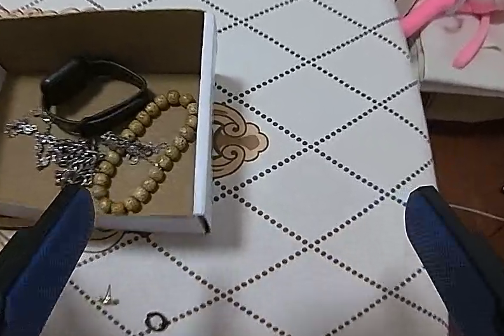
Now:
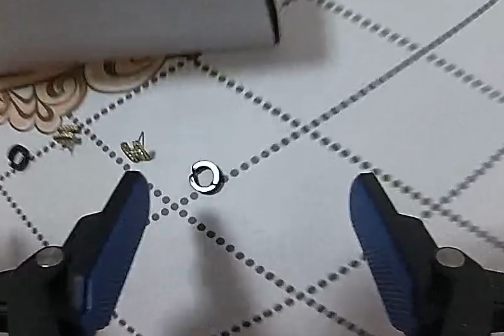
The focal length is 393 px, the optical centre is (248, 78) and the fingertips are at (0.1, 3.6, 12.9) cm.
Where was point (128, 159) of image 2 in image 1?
[99, 302]
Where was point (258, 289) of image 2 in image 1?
out of view
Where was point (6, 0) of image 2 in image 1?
out of view
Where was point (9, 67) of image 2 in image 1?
out of view
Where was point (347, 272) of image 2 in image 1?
out of view
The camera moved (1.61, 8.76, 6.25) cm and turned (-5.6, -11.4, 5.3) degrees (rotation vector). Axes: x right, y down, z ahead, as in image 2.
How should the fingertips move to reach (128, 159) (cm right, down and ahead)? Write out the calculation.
Same point in image 1: (99, 302)
Lens distortion: too large to triangulate
Depth by eye ≈ 16.6 cm
Right of the camera ≈ -5.3 cm
Down from the camera ≈ 3.6 cm
From the fingertips = (right, down, depth) - fingertips = (-5.3, 3.6, 16.6) - (0.1, 3.6, 12.9) = (-5.4, 0.0, 3.7) cm
Would closing now pinch that exact spot? no
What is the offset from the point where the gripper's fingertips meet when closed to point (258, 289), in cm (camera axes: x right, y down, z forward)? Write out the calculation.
Same point in image 1: out of view, so can't triangulate
Depth by eye ≈ 13.5 cm
Right of the camera ≈ 0.4 cm
Down from the camera ≈ 8.1 cm
From the fingertips = (right, down, depth) - fingertips = (0.4, 8.1, 13.5) - (0.1, 3.6, 12.9) = (0.3, 4.5, 0.6) cm
Would closing now pinch that exact spot? no
